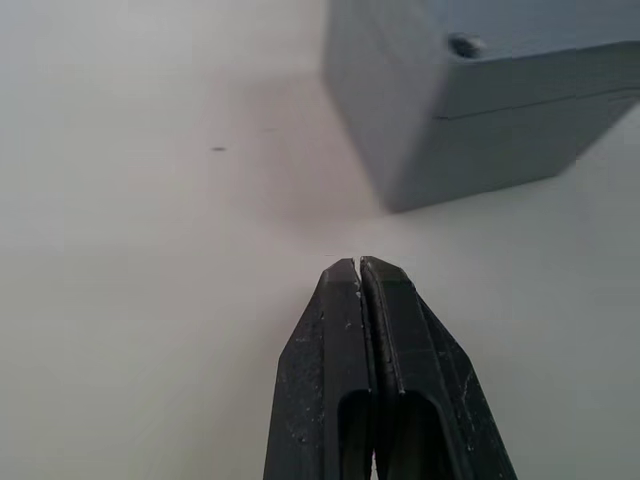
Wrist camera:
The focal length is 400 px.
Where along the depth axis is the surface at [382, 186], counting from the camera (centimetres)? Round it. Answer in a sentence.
The depth of the surface at [382, 186] is 13 cm.
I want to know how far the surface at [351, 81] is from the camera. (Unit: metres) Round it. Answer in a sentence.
The distance from the camera to the surface at [351, 81] is 0.13 m.
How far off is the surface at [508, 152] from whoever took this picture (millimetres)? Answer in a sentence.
The surface at [508, 152] has a depth from the camera of 116 mm.
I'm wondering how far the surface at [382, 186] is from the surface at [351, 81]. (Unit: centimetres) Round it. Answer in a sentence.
The 3D distance between the surface at [351, 81] and the surface at [382, 186] comes to 4 cm.
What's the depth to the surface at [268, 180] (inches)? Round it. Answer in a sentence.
Relative to the camera, the surface at [268, 180] sits at a depth of 5 in.
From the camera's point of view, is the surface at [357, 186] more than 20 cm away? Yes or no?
No.
